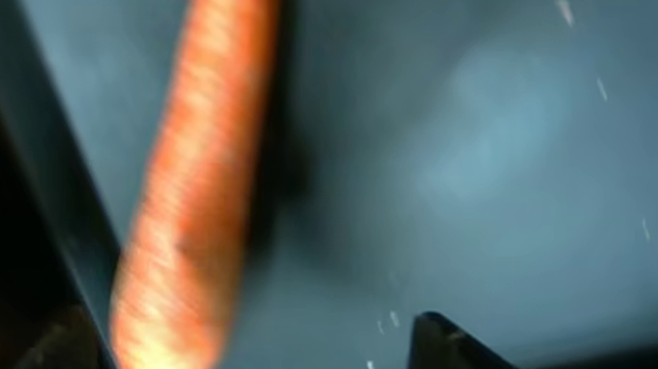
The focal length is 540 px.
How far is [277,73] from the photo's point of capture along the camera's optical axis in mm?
126

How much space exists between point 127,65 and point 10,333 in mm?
75

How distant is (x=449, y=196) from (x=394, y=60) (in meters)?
0.038

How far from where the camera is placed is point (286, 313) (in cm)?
15.0

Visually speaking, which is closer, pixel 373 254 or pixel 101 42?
pixel 101 42

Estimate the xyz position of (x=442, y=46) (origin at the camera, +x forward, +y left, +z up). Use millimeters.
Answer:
(127, -26, 32)

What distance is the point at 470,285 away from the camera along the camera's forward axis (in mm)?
151

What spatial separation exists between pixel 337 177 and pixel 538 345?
0.245 feet

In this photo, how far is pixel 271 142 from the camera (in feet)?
0.431

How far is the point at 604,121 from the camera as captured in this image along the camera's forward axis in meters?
0.138

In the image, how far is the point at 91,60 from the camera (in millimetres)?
120

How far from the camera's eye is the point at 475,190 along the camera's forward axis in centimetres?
14.1

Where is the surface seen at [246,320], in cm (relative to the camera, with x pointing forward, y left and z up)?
(15.0, 2.3, -3.8)

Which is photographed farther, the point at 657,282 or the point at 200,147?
the point at 657,282

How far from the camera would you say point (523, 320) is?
156 millimetres

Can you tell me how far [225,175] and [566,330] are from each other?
103mm

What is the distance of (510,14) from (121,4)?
0.293 ft

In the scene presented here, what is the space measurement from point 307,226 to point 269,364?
0.147ft

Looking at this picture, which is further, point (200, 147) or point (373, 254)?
point (373, 254)

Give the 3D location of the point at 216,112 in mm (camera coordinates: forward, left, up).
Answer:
(119, 26, 16)

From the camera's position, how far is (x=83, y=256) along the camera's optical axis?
0.136 metres
